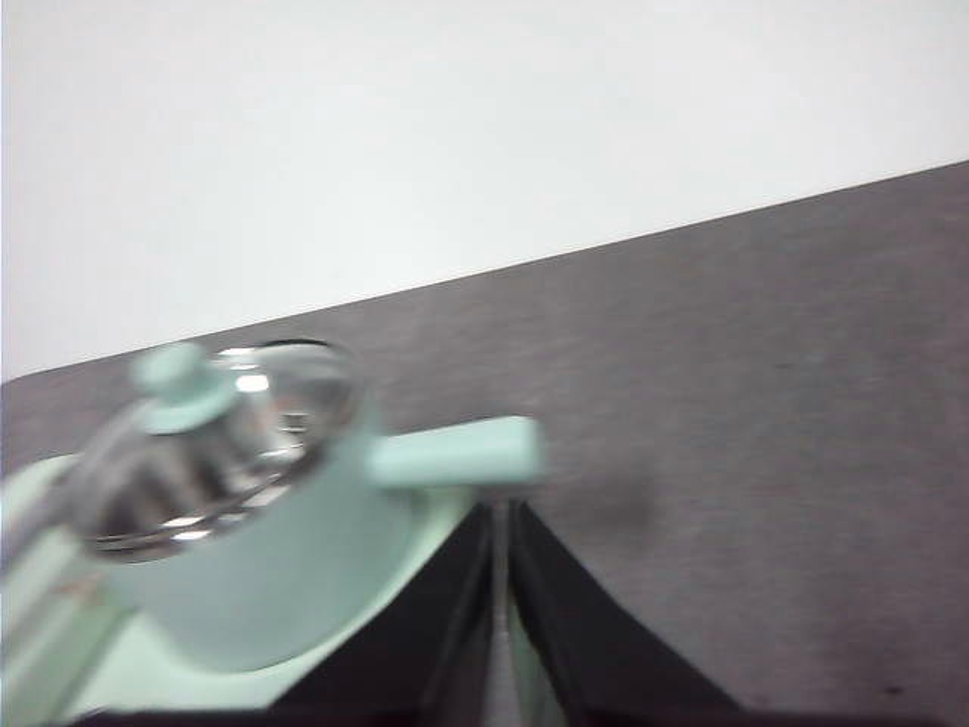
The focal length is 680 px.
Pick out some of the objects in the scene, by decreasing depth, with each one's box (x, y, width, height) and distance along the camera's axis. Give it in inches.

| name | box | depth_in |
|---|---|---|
| mint green tray | [3, 457, 468, 270] | 13.8 |
| mint green pot | [100, 392, 444, 279] | 12.0 |

